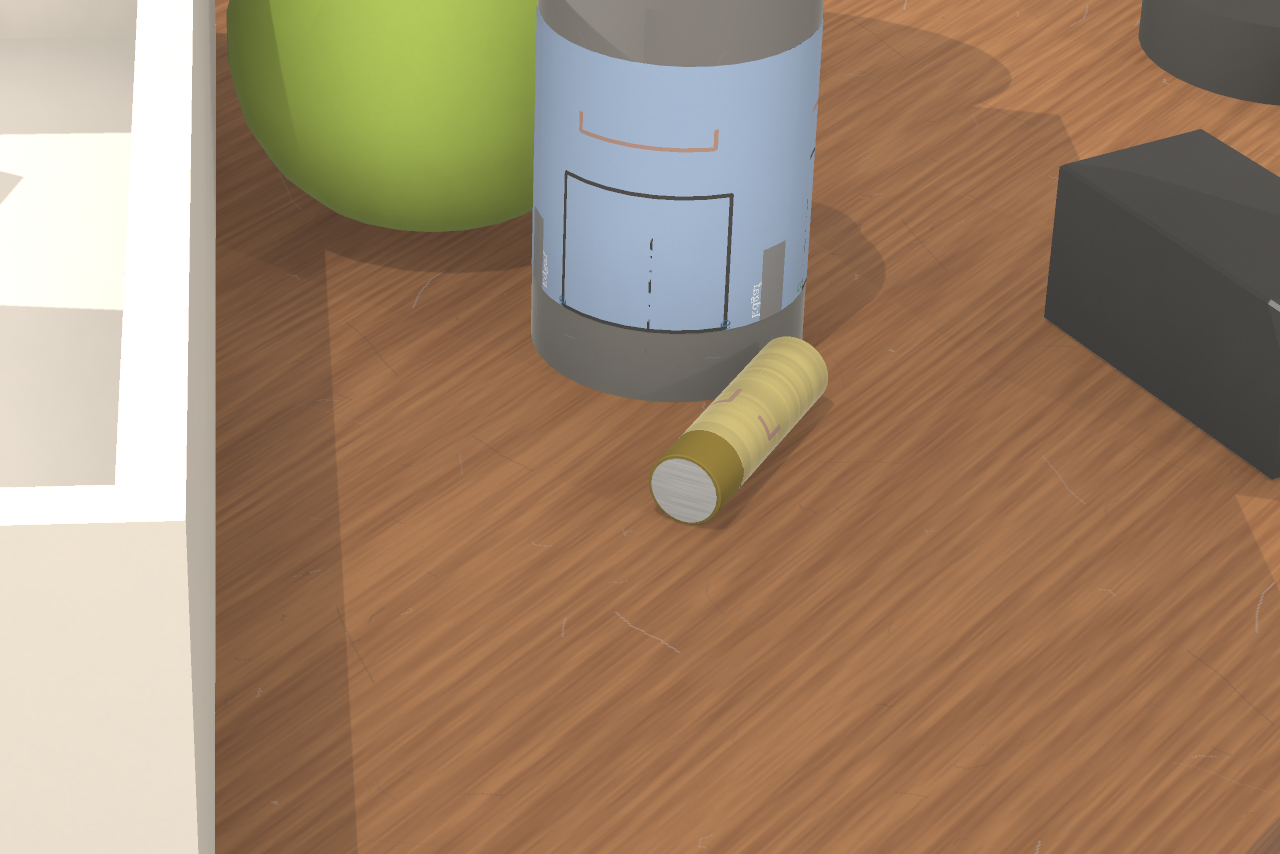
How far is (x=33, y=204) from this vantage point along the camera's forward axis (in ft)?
2.41

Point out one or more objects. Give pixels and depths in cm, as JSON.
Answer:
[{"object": "battery", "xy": [738, 431], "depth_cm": 64.6}]

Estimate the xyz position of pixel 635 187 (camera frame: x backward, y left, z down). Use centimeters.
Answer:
(-65.8, 0.1, -4.4)

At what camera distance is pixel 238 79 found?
2.347 ft

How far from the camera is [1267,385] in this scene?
656 millimetres

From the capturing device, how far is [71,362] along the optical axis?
680mm

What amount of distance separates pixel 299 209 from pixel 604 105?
0.370 ft

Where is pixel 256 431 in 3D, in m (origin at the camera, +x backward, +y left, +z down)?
(-0.666, 0.072, 0.001)

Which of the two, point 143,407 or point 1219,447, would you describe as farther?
point 1219,447

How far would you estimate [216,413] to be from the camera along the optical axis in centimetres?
67.1

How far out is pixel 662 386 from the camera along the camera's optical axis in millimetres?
679

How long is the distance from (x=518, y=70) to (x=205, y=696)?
0.712 feet

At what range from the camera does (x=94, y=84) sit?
2.577 ft

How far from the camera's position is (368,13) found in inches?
27.10

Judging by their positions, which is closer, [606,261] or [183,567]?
[183,567]

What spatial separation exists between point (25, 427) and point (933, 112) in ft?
0.77

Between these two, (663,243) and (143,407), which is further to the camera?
(663,243)

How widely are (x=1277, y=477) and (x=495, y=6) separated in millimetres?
175
